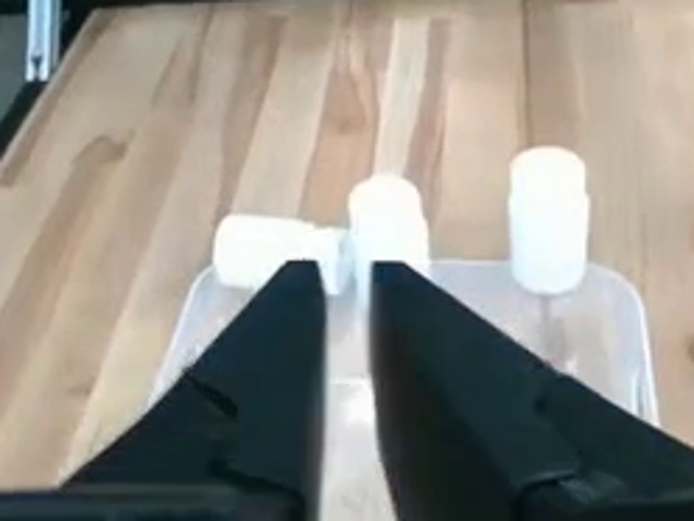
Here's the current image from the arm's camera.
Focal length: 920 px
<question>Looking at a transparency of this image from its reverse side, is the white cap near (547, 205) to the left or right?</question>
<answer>left</answer>
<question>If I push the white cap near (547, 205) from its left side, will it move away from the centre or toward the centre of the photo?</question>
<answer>away from the centre</answer>
